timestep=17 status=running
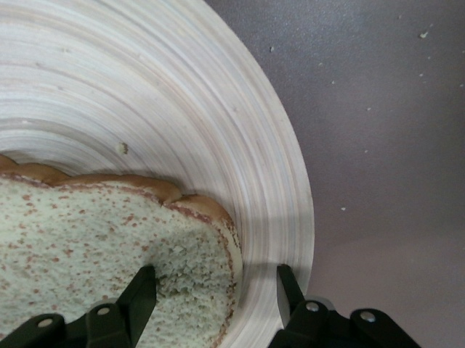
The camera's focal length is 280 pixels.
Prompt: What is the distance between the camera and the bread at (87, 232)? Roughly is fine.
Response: 5 inches.

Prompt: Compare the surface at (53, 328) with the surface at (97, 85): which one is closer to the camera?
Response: The surface at (53, 328).

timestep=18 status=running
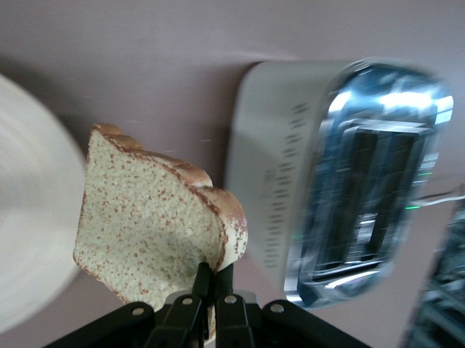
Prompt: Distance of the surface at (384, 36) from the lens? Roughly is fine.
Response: 17 inches.

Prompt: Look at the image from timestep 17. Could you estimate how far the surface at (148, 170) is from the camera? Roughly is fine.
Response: 6 inches.

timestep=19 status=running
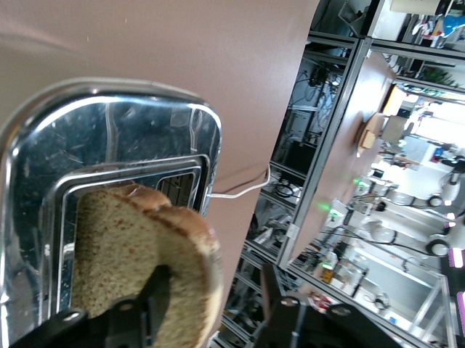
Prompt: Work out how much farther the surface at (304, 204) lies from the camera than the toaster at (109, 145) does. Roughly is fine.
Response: 47 inches.

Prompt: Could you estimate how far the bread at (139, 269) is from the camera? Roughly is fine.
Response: 6 inches.

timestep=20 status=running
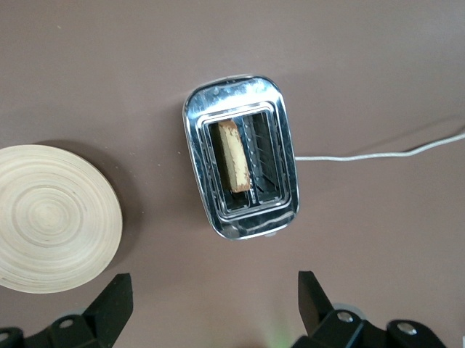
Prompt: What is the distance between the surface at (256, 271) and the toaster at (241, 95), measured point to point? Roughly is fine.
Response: 17 inches.

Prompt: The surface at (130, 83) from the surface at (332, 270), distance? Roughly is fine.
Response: 25 inches.

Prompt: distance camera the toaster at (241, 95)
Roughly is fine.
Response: 16 inches.

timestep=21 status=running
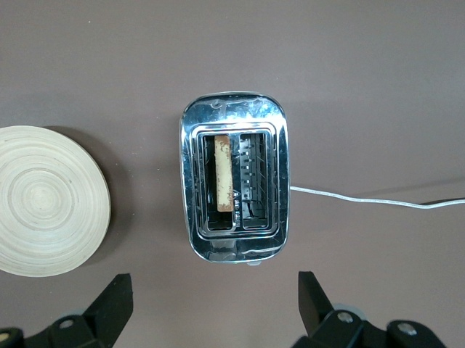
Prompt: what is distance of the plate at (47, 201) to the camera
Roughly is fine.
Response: 22 inches.

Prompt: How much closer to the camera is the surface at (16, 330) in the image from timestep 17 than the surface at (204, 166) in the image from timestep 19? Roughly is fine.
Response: 5 inches.

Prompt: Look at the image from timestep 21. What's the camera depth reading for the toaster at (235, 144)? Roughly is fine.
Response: 16 inches.

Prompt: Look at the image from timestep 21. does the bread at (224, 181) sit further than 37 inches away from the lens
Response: No.

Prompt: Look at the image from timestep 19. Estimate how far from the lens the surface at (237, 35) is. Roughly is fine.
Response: 18 inches.

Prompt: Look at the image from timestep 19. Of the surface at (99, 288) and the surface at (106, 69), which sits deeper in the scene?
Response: The surface at (106, 69).

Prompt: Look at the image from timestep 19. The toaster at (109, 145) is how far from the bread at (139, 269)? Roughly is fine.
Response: 3 inches.

